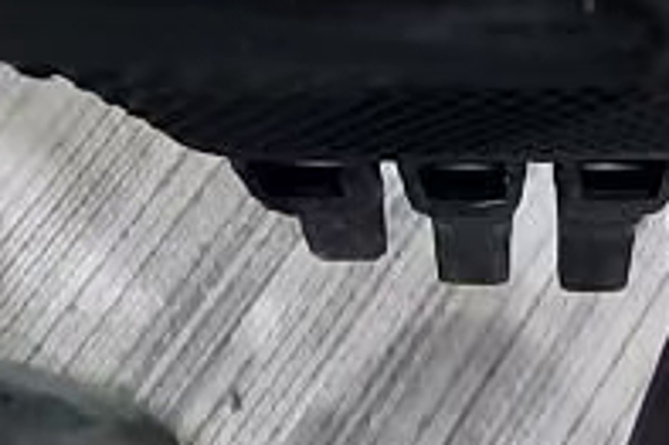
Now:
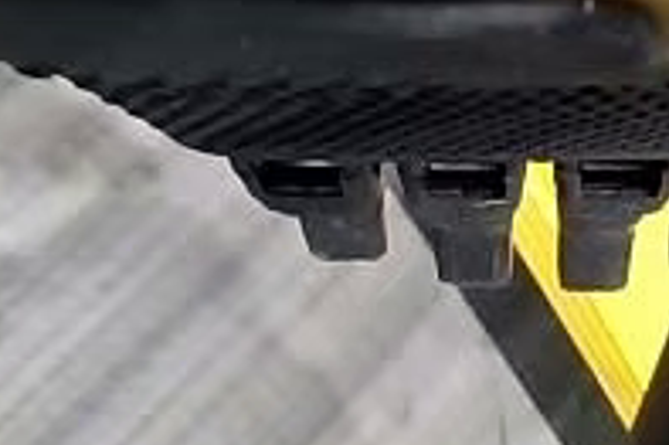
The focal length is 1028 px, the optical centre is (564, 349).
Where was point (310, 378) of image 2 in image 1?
out of view
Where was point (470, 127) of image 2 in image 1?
on the gripper
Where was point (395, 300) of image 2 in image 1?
out of view
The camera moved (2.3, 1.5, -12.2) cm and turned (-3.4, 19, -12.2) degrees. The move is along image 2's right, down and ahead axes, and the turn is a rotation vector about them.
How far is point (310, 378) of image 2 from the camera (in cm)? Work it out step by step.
Match in image 1: out of view, so can't triangulate
Estimated depth ~ 71.6 cm
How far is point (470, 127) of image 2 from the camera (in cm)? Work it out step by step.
Match in image 1: it moves with the camera, so can't triangulate
Estimated depth ~ 10.2 cm
